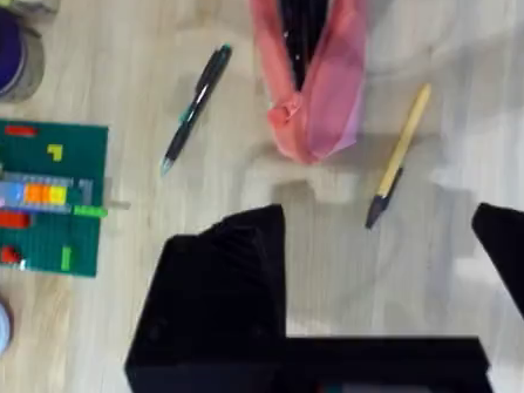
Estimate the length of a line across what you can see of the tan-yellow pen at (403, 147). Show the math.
Physical span: about 14.5 cm
Edge pixels: (369, 227), (430, 85)
Span in pixels = sqrt((430 - 369)^2 + (227 - 85)^2) = 155 px
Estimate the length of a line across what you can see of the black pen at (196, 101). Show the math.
Physical span: about 14.7 cm
Edge pixels: (161, 173), (226, 44)
Span in pixels = sqrt((226 - 161)^2 + (173 - 44)^2) = 144 px
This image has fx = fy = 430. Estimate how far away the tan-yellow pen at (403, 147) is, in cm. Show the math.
Depth = focal length * physical span / span in pixels = 430 * 14.5 / 155 = 40.2 cm
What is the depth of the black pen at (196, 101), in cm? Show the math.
Depth = focal length * physical span / span in pixels = 430 * 14.7 / 144 = 43.9 cm
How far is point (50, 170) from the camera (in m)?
0.464
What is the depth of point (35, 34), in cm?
46.6
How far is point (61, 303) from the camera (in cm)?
46.6
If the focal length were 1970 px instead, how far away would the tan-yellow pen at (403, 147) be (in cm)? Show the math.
Depth = focal length * physical span / span in pixels = 1970 * 14.5 / 155 = 184.3 cm
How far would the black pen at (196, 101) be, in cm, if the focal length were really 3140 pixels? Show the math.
Depth = focal length * physical span / span in pixels = 3140 * 14.7 / 144 = 320.5 cm
